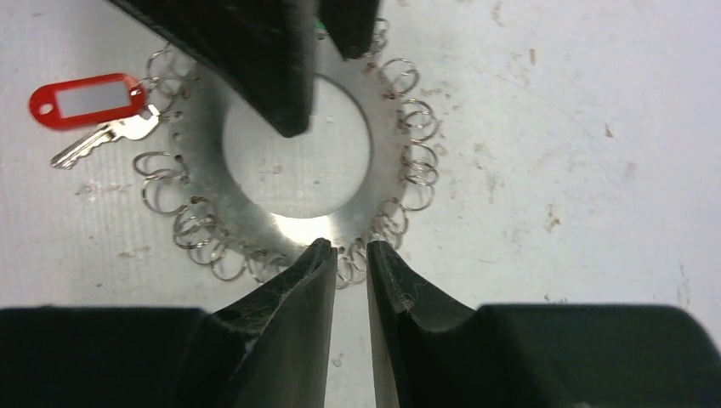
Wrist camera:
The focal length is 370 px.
If this photo were printed on thin paper and viewed from the front, which side would the silver key located at 131,127 be on, left or right?
left
Should a rope on the silver key located at 131,127 be pulled leftwards to centre it in the frame?
no
